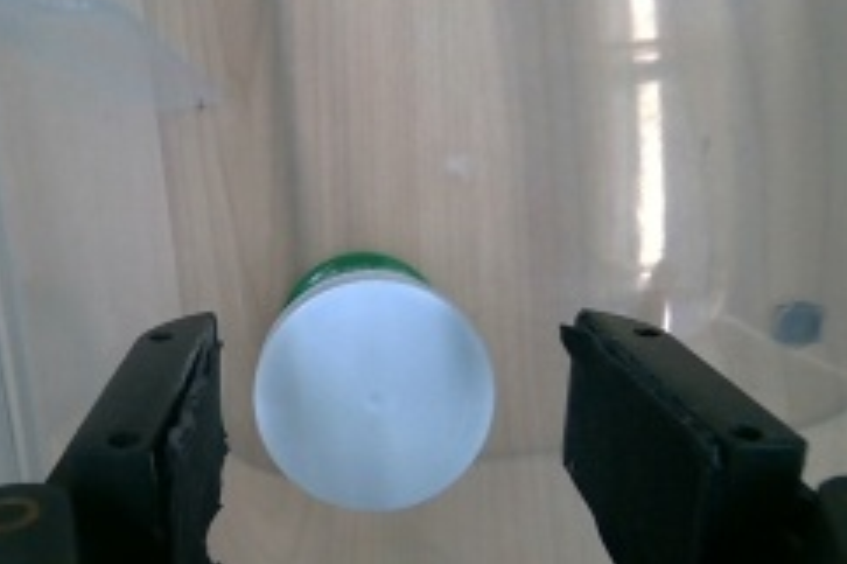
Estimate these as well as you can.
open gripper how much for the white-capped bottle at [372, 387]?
Close to 4.0 cm.

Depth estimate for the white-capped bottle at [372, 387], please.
The camera is 12.5 cm from the white-capped bottle at [372, 387].

